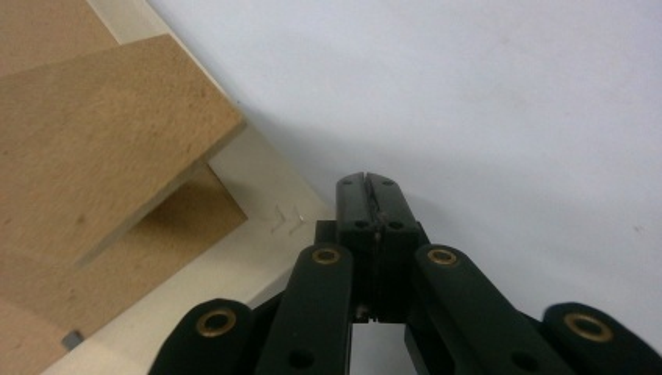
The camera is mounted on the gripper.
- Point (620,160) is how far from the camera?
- 13.6 centimetres
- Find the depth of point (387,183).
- 9.9 centimetres
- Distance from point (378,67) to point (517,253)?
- 10.2 centimetres
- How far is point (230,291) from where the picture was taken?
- 10.8 centimetres
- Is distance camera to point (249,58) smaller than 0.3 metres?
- Yes
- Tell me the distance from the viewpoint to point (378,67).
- 16.4 centimetres
